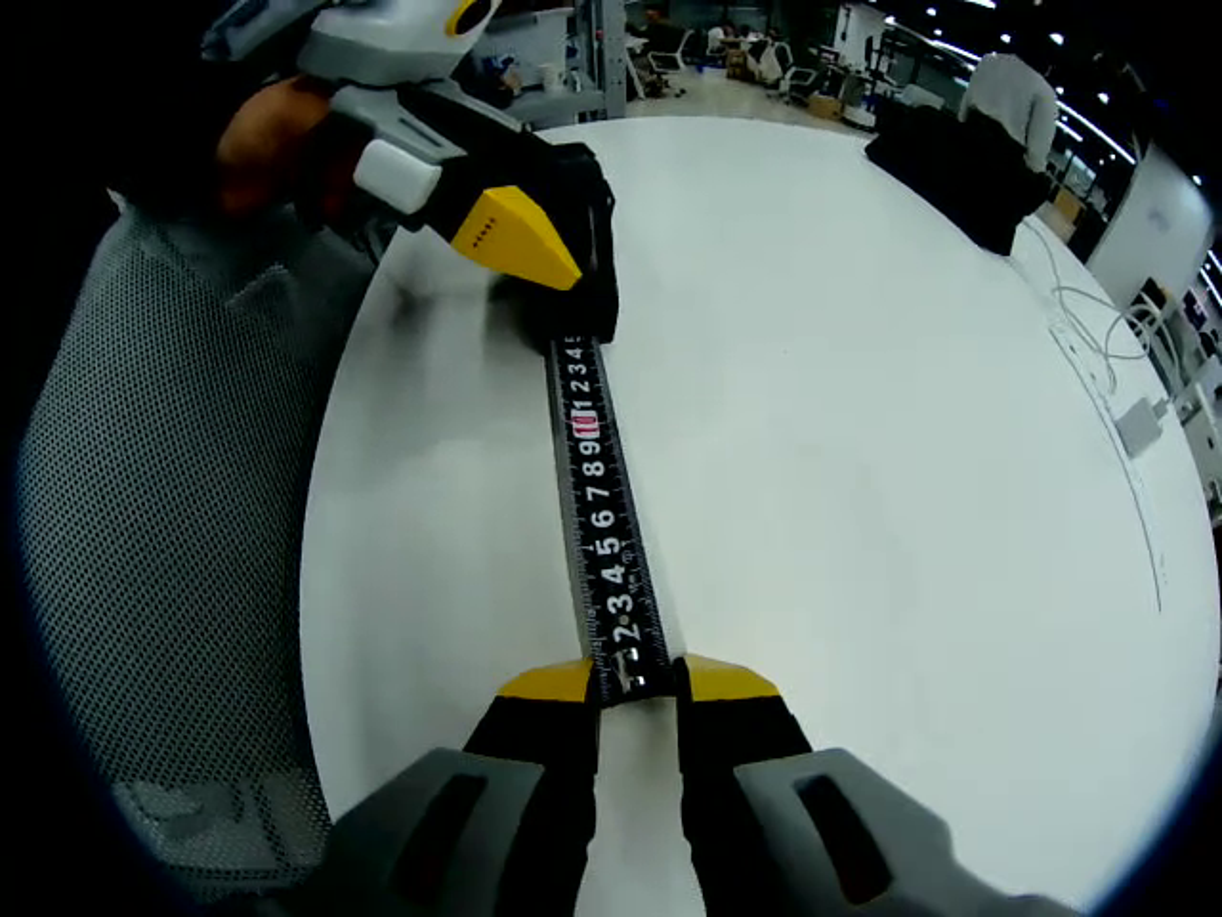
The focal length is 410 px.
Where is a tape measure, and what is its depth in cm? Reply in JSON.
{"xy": [613, 587], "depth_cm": 12.4}
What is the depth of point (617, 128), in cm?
35.9
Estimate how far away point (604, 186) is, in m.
0.14
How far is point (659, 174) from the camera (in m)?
0.28
